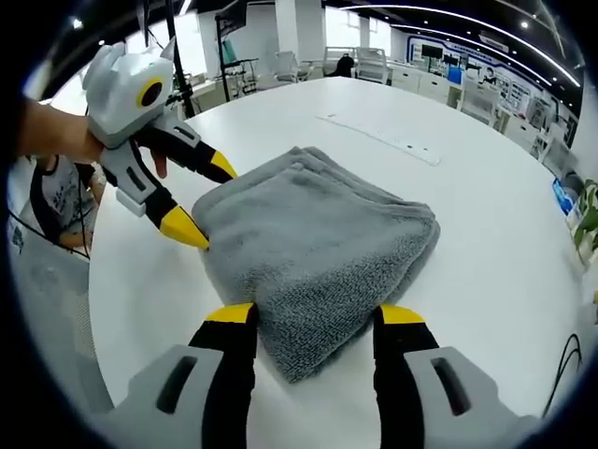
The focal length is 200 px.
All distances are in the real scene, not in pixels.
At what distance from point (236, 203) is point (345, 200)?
0.322ft

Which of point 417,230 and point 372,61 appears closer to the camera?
point 417,230

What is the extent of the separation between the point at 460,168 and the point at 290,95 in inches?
22.66

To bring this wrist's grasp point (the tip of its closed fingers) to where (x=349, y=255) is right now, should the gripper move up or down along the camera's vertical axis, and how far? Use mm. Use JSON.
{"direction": "up", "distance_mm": 32}

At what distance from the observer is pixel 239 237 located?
14.9cm

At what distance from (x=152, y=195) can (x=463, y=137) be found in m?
0.619

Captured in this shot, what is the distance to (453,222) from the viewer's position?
0.193 m

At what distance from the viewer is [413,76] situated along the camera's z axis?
1.765 meters

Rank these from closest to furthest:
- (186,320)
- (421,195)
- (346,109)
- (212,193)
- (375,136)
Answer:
(186,320)
(212,193)
(421,195)
(375,136)
(346,109)

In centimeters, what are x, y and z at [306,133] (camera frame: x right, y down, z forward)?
(-0.4, -16.5, 35.3)

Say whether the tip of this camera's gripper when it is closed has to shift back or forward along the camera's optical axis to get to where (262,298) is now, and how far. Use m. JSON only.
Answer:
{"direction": "back", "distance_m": 0.018}

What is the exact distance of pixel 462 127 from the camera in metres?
0.414

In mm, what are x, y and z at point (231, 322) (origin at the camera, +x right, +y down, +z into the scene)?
(-38, 51, 83)

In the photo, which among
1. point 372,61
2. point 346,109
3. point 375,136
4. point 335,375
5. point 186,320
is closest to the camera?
point 335,375

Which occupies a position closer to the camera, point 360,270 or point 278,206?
point 360,270

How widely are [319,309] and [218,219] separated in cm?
11.9

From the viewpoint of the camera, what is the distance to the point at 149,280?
0.541 ft

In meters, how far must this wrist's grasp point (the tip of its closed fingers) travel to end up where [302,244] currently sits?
0.042

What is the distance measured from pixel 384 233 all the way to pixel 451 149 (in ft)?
1.118

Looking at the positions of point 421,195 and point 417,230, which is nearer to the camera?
point 417,230

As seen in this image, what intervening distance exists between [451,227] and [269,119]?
434 mm

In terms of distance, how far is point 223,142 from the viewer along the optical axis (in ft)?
1.191

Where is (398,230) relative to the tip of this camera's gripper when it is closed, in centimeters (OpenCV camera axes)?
(5.3, -4.7, 0.3)

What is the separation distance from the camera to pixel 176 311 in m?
0.144

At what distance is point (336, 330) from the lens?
0.319 ft

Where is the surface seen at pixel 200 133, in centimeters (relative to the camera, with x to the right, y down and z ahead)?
(-28.6, -22.9, 43.2)

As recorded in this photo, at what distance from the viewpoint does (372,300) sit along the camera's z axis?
0.104 metres
